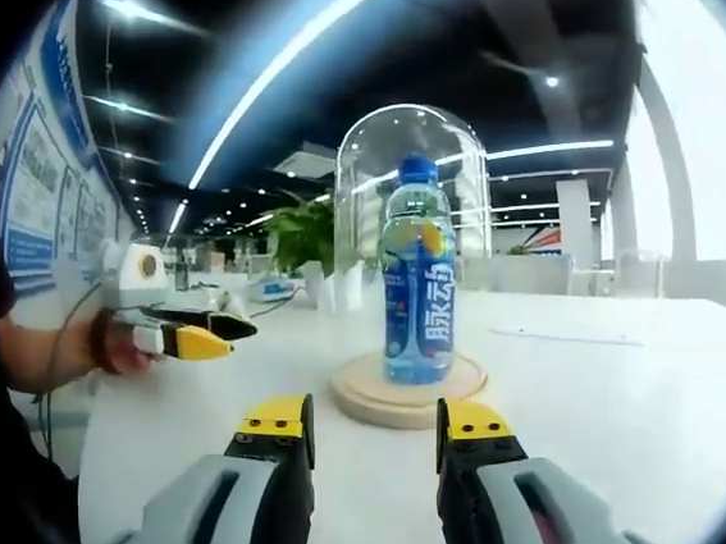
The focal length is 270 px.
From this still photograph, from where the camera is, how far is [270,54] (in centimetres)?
185.3

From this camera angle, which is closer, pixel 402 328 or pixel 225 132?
pixel 402 328

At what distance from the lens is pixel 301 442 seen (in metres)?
0.071

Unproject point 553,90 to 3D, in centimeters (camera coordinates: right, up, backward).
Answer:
(215.6, 209.1, -198.3)

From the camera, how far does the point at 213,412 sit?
0.598 feet

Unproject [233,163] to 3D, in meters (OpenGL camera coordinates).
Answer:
(-2.180, 1.800, -3.897)

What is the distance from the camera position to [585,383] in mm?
192

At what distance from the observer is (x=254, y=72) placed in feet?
6.758

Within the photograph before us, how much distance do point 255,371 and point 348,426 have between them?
0.154 meters

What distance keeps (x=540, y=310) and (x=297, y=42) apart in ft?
7.699

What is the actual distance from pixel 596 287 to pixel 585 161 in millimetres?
2781

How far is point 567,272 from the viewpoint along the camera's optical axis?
2.869 ft

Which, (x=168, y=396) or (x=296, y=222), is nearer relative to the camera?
(x=168, y=396)

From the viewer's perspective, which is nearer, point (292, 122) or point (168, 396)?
point (168, 396)

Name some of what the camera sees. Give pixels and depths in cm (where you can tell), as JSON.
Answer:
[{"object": "dome", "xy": [412, 170], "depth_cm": 23.5}, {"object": "bottle", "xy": [416, 288], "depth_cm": 22.3}, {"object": "white table", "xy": [621, 388]}]

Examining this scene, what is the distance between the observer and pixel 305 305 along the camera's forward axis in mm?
799

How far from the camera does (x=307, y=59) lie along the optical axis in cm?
203.5

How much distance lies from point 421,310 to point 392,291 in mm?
31
